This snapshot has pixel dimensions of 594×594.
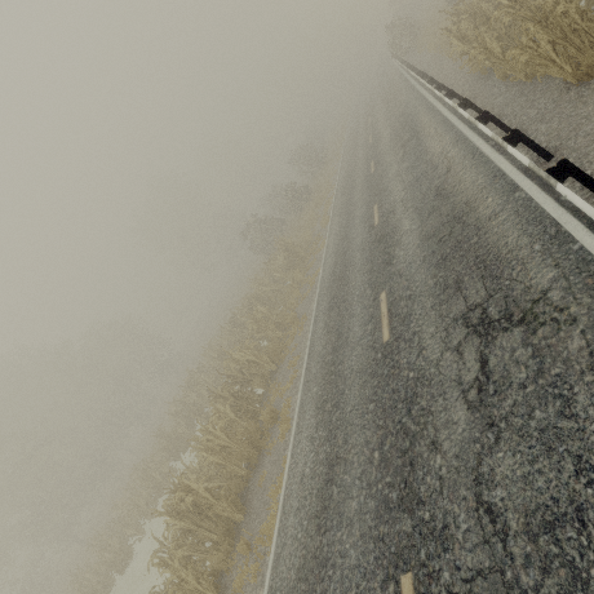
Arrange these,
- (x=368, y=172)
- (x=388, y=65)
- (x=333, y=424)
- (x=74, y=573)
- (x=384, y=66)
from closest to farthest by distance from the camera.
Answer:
(x=333, y=424), (x=368, y=172), (x=74, y=573), (x=388, y=65), (x=384, y=66)

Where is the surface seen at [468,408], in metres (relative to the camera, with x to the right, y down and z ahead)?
(2.14, 1.37, 5.56)

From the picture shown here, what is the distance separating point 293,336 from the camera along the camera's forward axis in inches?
609

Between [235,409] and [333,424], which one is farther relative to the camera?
[235,409]

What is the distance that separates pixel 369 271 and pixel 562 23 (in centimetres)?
652

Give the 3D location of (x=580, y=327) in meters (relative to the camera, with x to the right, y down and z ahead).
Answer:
(3.10, 0.30, 4.83)

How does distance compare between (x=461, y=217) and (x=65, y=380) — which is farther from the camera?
(x=65, y=380)

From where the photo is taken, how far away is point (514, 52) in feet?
25.6

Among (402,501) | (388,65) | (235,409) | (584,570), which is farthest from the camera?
(388,65)

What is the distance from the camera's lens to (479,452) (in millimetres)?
5046

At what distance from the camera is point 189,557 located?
36.6 ft

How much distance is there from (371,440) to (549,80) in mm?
8488

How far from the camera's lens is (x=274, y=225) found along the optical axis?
34885mm

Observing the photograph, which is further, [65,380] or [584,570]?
[65,380]

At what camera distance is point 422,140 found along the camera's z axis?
14.2 metres

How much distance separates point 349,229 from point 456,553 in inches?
501

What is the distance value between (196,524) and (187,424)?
1346 centimetres

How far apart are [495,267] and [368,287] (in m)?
4.36

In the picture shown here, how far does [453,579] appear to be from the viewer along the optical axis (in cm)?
451

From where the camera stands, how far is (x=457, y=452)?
5.32 metres
